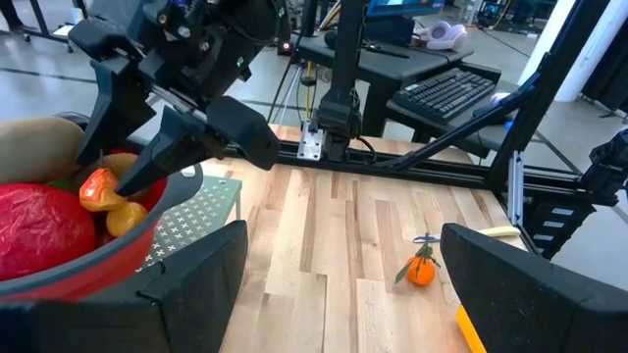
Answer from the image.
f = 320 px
Q: Should the end effector go left or right so it's aligned with the leaf @ 406,268?
A: right
Q: How far does the leaf @ 406,268 lie from the point of view of this shot in meters? Just the number.
A: 0.486
